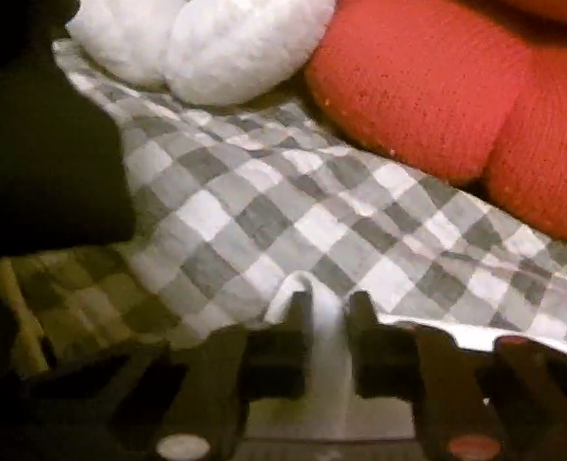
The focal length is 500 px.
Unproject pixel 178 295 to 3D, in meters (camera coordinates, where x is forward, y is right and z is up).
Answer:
(0.177, -0.038, -0.023)

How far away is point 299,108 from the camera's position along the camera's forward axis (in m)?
0.286

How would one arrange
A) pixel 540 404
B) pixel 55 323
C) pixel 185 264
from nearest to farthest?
pixel 540 404
pixel 55 323
pixel 185 264

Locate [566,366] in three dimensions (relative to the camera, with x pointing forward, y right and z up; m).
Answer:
(0.081, 0.052, -0.027)

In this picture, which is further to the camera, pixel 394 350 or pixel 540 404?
pixel 394 350

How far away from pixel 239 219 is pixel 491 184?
128 mm

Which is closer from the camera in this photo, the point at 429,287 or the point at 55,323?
the point at 55,323

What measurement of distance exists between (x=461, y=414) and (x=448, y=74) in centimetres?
19.4

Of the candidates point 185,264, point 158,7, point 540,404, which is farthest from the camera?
point 158,7

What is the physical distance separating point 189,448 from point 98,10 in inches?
8.50

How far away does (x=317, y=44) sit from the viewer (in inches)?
9.67

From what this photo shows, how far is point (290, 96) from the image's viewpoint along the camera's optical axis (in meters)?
0.292

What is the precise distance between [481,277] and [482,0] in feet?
0.501

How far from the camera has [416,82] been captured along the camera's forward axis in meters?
0.227

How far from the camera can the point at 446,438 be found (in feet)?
0.205

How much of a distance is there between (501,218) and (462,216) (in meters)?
0.024

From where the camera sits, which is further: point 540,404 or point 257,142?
point 257,142

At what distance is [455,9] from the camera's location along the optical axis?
0.234 meters

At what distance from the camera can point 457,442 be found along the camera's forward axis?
62 millimetres

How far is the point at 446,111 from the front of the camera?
8.84 inches

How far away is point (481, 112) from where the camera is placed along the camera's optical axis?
0.724ft

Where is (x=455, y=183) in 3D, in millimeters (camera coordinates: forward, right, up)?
(241, 87, 23)

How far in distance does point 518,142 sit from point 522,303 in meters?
0.077
